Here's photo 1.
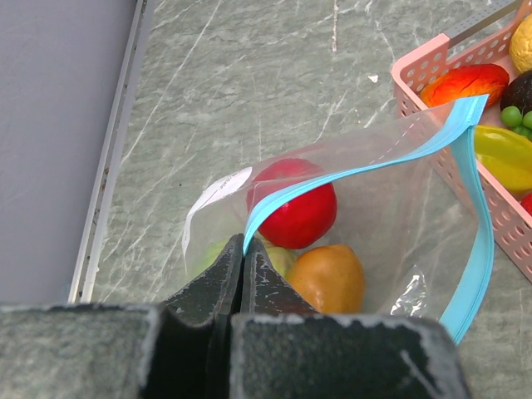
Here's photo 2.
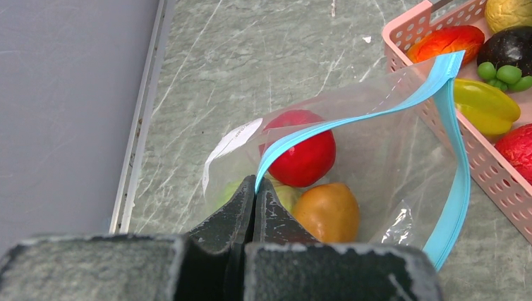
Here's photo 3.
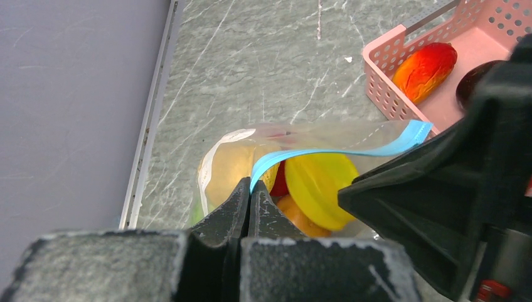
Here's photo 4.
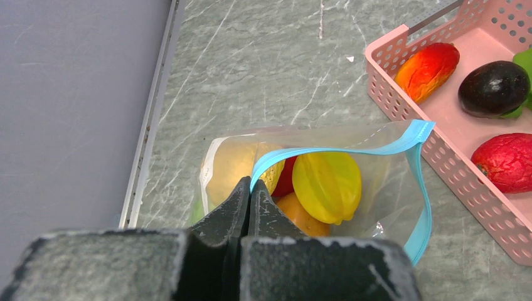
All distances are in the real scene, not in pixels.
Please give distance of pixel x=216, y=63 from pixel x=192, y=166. 19.4 centimeters
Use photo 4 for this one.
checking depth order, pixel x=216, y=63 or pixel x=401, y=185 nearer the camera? pixel x=401, y=185
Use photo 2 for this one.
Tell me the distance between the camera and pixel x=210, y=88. 45.8 centimeters
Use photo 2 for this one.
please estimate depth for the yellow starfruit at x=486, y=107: 30.0 centimeters
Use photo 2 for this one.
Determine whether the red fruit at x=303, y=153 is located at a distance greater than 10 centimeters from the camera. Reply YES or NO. YES
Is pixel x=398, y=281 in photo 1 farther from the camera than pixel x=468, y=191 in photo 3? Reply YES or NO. YES
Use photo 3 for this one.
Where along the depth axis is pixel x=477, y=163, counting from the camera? 9.5 centimeters
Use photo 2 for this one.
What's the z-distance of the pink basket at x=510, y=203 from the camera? 27.6 centimeters
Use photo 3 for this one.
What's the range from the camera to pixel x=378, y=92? 35.4 centimeters
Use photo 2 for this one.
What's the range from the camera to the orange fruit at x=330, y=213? 24.7 centimeters
